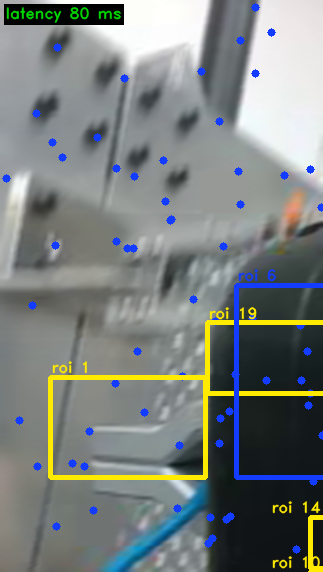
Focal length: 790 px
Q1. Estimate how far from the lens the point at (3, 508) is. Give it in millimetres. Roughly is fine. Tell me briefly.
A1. It's about 345 millimetres away.

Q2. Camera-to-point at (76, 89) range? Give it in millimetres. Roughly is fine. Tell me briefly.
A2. Somewhere near 379 millimetres.

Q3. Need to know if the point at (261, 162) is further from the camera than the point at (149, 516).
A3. yes

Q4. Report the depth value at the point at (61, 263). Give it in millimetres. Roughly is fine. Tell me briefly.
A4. It's about 366 millimetres away.

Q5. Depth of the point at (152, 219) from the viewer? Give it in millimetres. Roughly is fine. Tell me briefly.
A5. It's roughly 416 millimetres from the lens.

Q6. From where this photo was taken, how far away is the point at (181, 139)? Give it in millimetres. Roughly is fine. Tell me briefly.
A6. Roughly 433 millimetres from the viewpoint.

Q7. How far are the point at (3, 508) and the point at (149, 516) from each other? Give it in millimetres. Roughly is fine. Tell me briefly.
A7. 100 millimetres or so.

